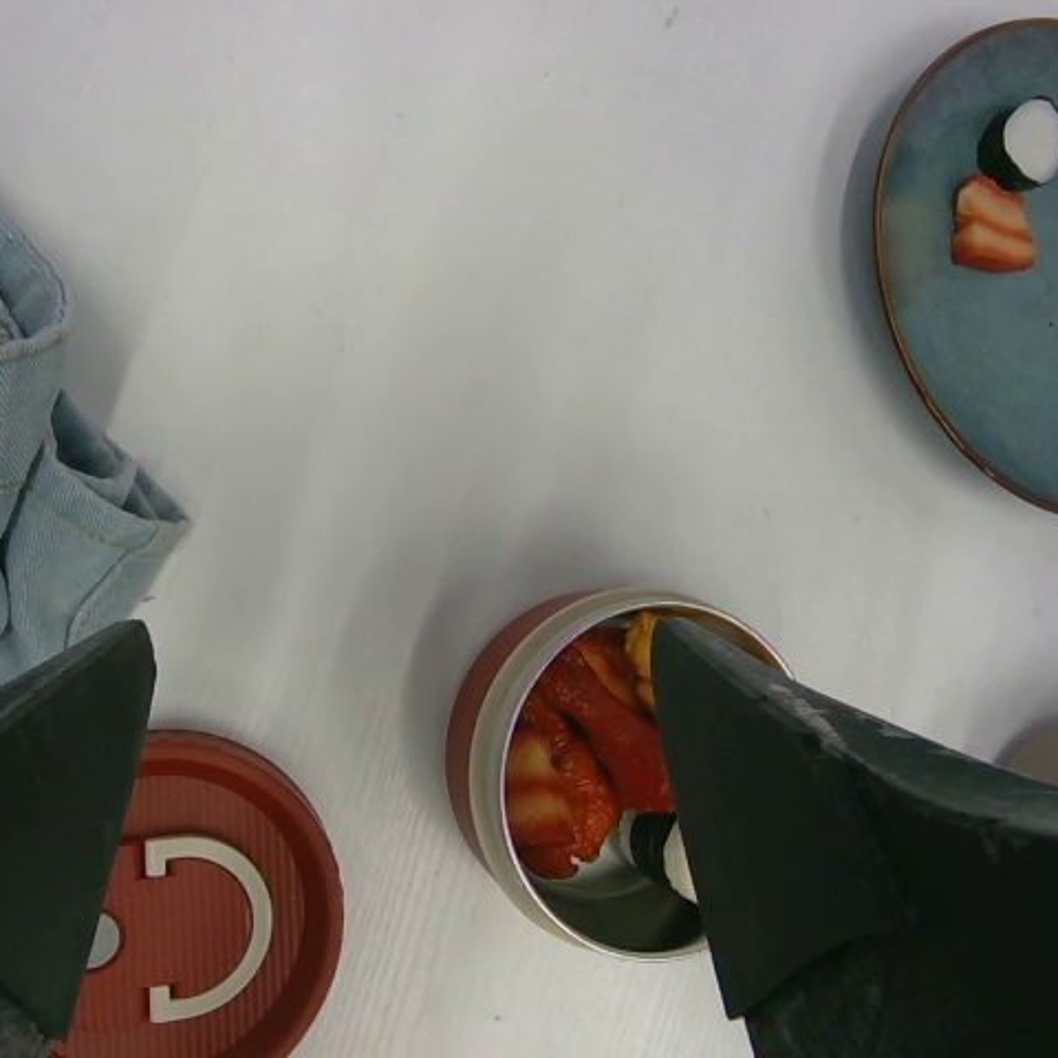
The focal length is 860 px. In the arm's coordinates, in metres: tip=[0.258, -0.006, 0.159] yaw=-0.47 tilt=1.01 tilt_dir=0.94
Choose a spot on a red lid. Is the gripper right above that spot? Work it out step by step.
Red lid: at (217, 942)
Going straight down, the gripper lands at: (298, 630)
Offset right in the image: about -0.026 m
Offset up in the image: about -0.094 m
Image right, in the arm's axes = (cos(yaw), sin(yaw)) = (cos(-0.47), sin(-0.47)) = (0.892, -0.453)
Image up, in the arm's axes = (-sin(yaw), cos(yaw)) = (0.453, 0.892)
Move = offset right * image right + offset up * image up = -0.026 * (0.892, -0.453) + (-0.094) * (0.453, 0.892) = (-0.066, -0.072) m
Target = tip + move = (0.258, -0.006) + (-0.066, -0.072) = (0.192, -0.078) m
Distance to move = sqrt((-0.066)^2 + (-0.072)^2) = 0.098 m
Lined up (within 0.02 m)? 0.098 >= 0.02, so no
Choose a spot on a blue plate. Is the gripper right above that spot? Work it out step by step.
Blue plate: at (1001, 351)
Going straight down, the gripper lands at: (298, 630)
Offset right in the image: about 0.297 m
Offset up in the image: about 0.114 m
Image right, in the arm's axes = (cos(yaw), sin(yaw)) = (cos(-0.47), sin(-0.47)) = (0.892, -0.453)
Image up, in the arm's axes = (-sin(yaw), cos(yaw)) = (0.453, 0.892)
Move = offset right * image right + offset up * image up = 0.297 * (0.892, -0.453) + 0.114 * (0.453, 0.892) = (0.317, -0.033) m
Target = tip + move = (0.258, -0.006) + (0.317, -0.033) = (0.575, -0.039) m
Distance to move = sqrt(0.317^2 + (-0.033)^2) = 0.319 m
Lined up (within 0.02 m)? 0.319 >= 0.02, so no
